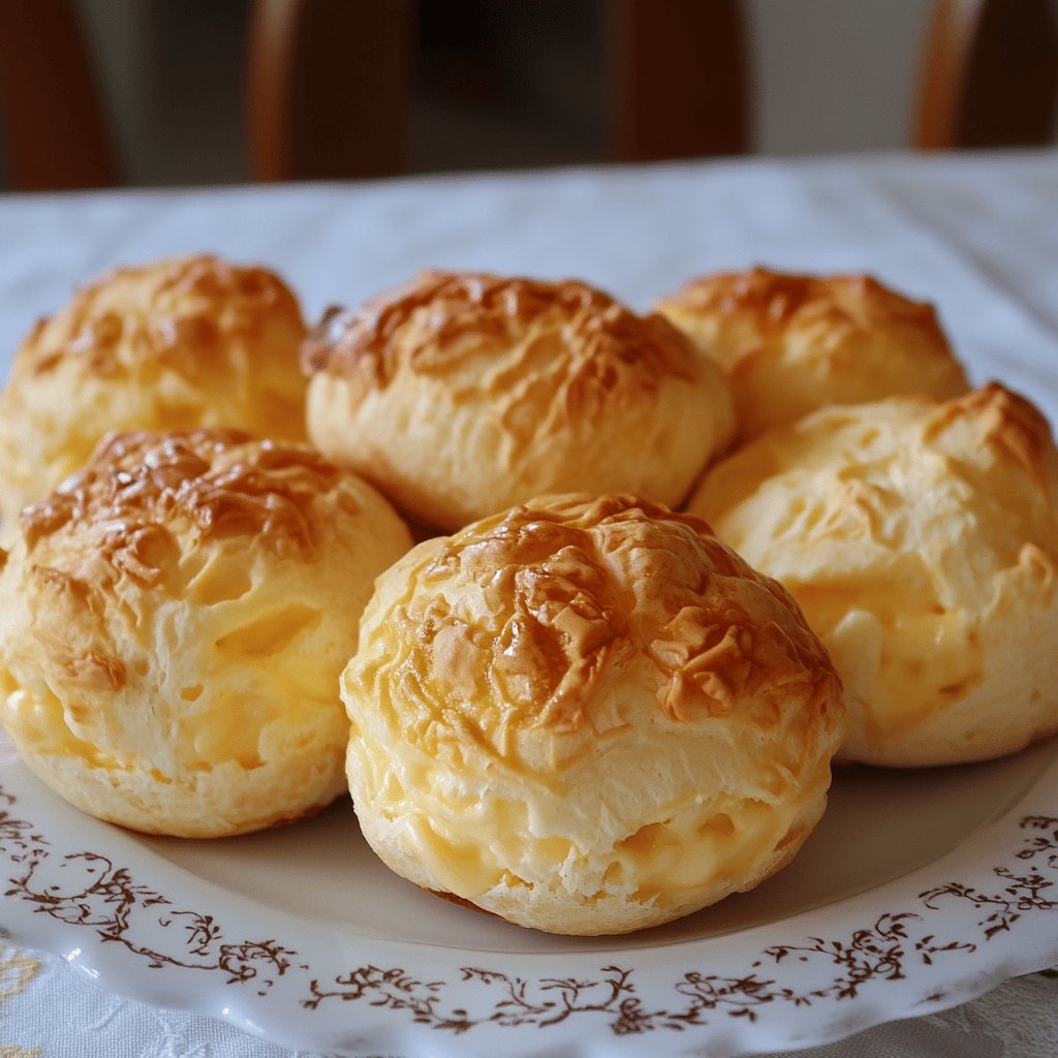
Width across the baked bread ball at (587,715), please.
6.8 cm.

So how far away from us is the baked bread ball at (587,715) in this picture?
27.5 cm.

